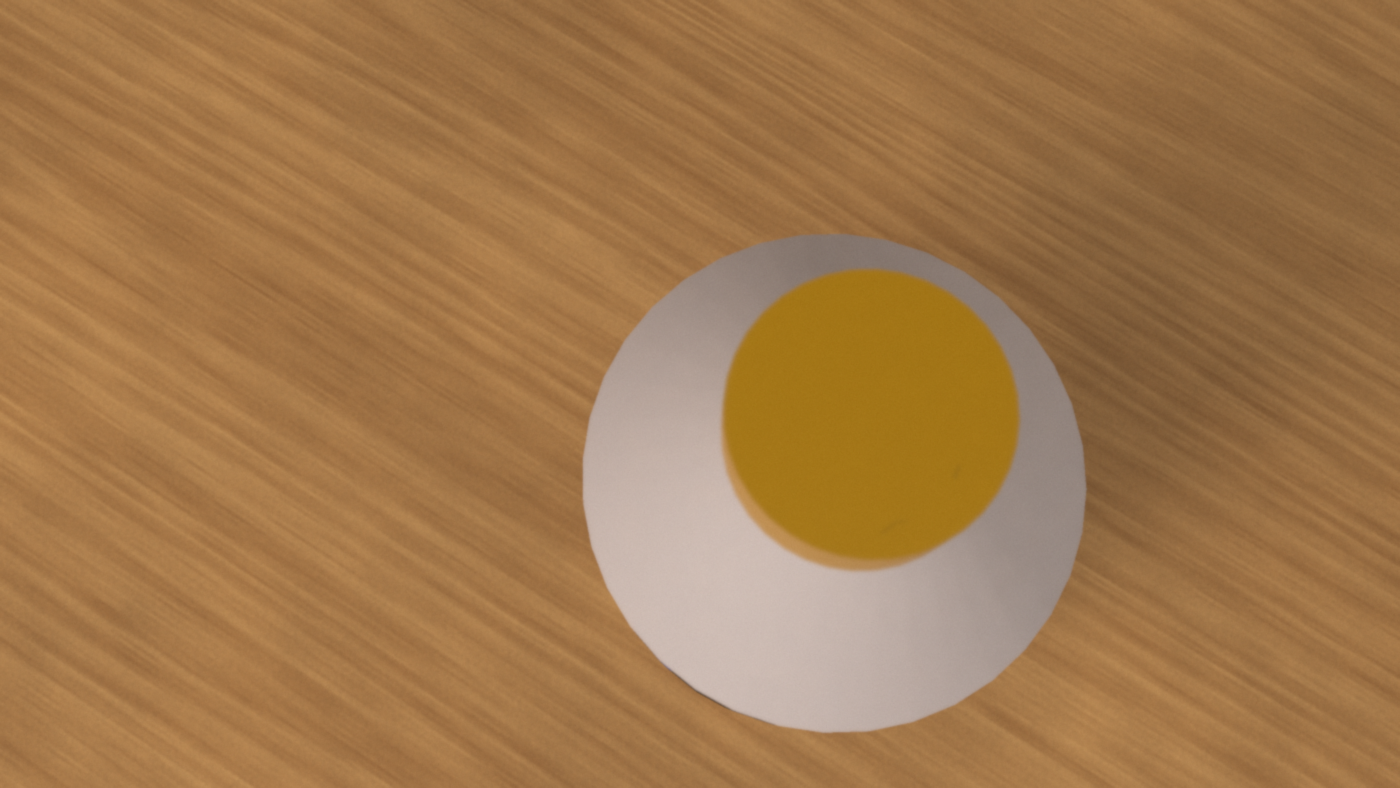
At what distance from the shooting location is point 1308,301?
11.56 inches

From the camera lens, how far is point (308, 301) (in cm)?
29.4

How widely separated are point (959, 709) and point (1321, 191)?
129mm

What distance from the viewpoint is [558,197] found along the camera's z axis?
298 mm

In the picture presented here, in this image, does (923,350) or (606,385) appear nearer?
(923,350)

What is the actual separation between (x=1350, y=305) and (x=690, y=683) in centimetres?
18.0

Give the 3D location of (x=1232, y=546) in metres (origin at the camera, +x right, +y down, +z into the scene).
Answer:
(0.103, 0.030, 0.284)

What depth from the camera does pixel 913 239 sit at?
0.296 m

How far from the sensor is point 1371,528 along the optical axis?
0.284 meters

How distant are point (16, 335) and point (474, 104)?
0.103m

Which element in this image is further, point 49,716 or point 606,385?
point 49,716

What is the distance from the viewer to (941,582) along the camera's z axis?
0.167 metres

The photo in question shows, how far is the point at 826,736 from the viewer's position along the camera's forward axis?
10.88 inches

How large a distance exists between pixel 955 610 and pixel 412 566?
14.1cm

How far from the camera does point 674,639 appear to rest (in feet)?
0.592

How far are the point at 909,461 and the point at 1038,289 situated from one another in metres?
0.158

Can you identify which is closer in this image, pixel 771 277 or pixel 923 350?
pixel 923 350

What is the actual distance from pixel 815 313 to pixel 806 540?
0.076 feet

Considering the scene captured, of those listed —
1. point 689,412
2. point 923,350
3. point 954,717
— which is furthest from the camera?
point 954,717

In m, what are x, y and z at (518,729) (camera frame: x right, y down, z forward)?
(-0.034, 0.064, 0.277)

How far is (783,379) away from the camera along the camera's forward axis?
0.148 m

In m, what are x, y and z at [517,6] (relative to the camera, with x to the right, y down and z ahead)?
(-0.038, -0.081, 0.307)

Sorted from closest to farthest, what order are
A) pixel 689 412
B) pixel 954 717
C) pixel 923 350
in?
pixel 923 350, pixel 689 412, pixel 954 717
